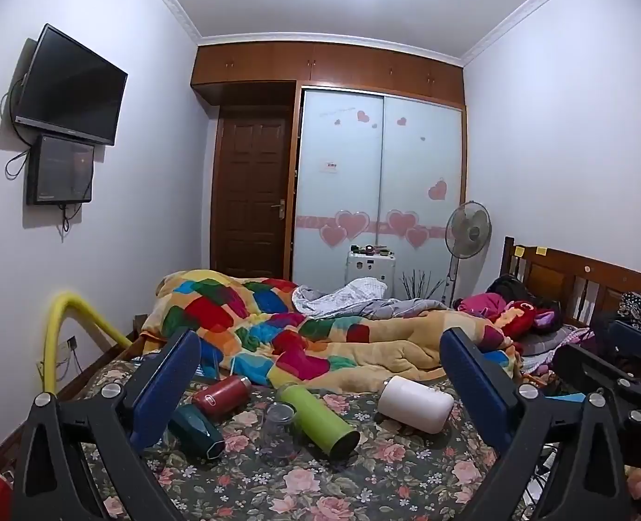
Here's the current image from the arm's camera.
Q: How far back from the lens is the surface at 261,220?
A: 1.6 meters
B: 3.0 meters
C: 10.4 meters
D: 5.6 meters
A: B
Q: How far back from the lens is the surface at 143,120?
A: 0.9 meters
B: 1.5 meters
C: 0.5 meters
D: 2.8 meters
A: B
Q: How far back from the lens is the surface at 437,223?
A: 2.4 meters
B: 1.3 meters
A: A
Q: How far back from the lens is the surface at 126,135?
A: 1.4 meters
B: 2.0 meters
C: 2.9 meters
D: 1.0 meters
A: A
Q: How far back from the lens is the surface at 401,280?
A: 1.4 meters
B: 2.5 meters
A: B
Q: How far back from the lens is the surface at 565,211?
A: 2.0 meters
B: 3.7 meters
C: 1.1 meters
A: C
